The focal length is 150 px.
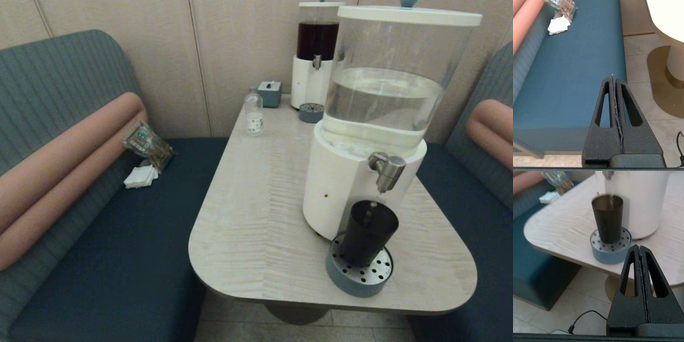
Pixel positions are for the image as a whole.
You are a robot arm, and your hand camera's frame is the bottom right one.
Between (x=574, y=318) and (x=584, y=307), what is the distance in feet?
0.33

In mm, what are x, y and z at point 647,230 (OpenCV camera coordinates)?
(154, -83, 464)

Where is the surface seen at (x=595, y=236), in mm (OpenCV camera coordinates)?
(-8, -60, 460)

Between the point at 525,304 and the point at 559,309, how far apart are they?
0.918 ft

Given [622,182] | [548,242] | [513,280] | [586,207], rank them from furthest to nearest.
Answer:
[513,280] → [586,207] → [548,242] → [622,182]

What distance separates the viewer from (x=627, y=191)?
380 millimetres

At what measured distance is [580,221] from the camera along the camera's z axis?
23.80 inches

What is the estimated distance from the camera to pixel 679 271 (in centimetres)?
38.9

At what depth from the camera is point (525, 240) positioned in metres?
1.06

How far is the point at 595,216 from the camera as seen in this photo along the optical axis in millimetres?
383

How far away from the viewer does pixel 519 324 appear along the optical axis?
45.86 inches

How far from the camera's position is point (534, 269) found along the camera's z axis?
0.91 metres

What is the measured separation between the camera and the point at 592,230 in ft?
1.84

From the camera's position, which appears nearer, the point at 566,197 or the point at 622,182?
the point at 622,182

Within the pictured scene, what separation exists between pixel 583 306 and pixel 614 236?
87.9 cm

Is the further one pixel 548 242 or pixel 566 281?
pixel 566 281

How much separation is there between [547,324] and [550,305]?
12.7cm
